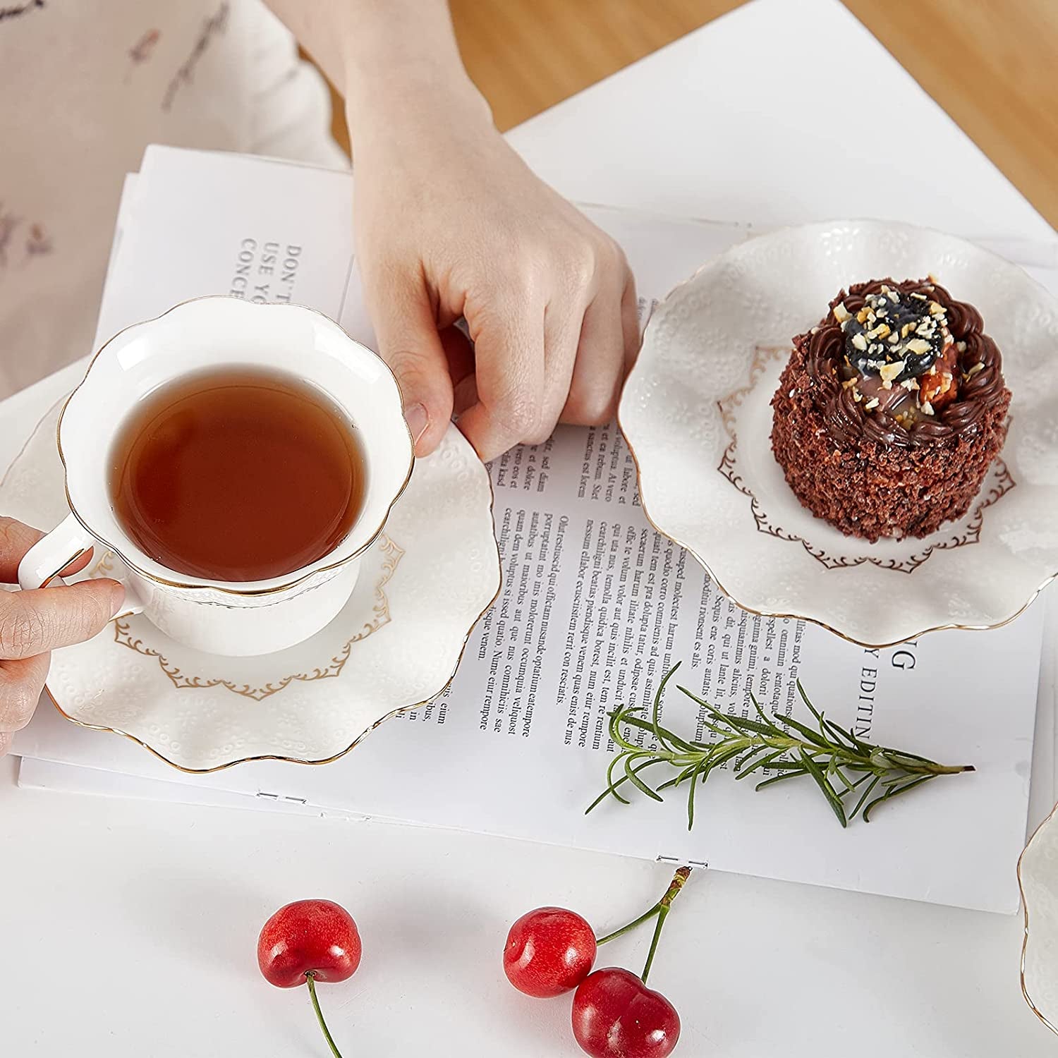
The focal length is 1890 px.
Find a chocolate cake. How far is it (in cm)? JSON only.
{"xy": [890, 410], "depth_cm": 51.0}
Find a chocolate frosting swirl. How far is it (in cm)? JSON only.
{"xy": [879, 421], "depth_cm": 50.9}
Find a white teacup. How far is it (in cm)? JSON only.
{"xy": [196, 353], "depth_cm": 48.9}
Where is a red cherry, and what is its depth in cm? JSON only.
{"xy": [308, 944], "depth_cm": 49.7}
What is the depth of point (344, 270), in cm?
59.1
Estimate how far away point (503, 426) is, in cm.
53.8
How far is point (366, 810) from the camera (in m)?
0.52
